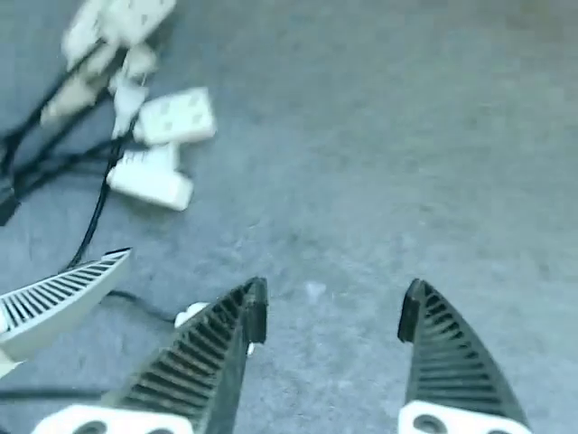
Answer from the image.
Input: I'd like the distance from the camera to the spot at (x=548, y=174).
(1) 29.3 centimeters (2) 105.3 centimeters (3) 44.9 centimeters (4) 68.8 centimeters
Output: 1
Input: Tell me the distance between the camera and the spot at (x=56, y=271).
(1) 15.7 centimeters (2) 30.4 centimeters (3) 4.2 centimeters (4) 8.1 centimeters
Output: 2
Input: Does the spot at (x=160, y=45) appear deeper in the image than the spot at (x=474, y=369)?
(1) Yes (2) No
Output: 1
Input: How far is the spot at (x=143, y=268) from where the picture was taken?
(1) 30.1 centimeters (2) 18.7 centimeters (3) 48.4 centimeters
Output: 1
